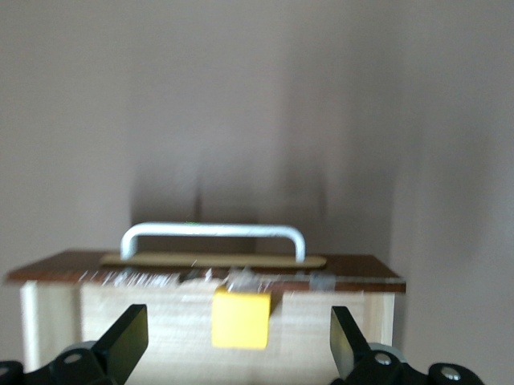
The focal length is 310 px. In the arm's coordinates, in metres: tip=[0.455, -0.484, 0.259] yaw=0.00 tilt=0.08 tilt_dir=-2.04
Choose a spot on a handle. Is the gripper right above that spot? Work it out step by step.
Handle: at (148, 228)
Spot straight below the gripper: (259, 210)
Error right in the picture ≈ -0.097 m
Error up in the picture ≈ 0.014 m (as if seen from straight overhead; perspective puts the point's pixel below the landing spot)
Picture right, in the arm's axes = (cos(yaw), sin(yaw)) = (cos(0.00), sin(0.00)) = (1.000, 0.000)
Picture up, in the arm's axes = (-sin(yaw), cos(yaw)) = (0.000, 1.000)
Move = error right × picture right + error up × picture up = -0.097 × (1.000, 0.000) + 0.014 × (0.000, 1.000) = (-0.097, 0.014) m
New position = tip + move = (0.455, -0.484) + (-0.097, 0.014) = (0.358, -0.470) m
Length of the move = √((-0.097)² + 0.014²) = 0.098 m
Lined up (within 0.02 m)? 0.098 ≥ 0.02, so no
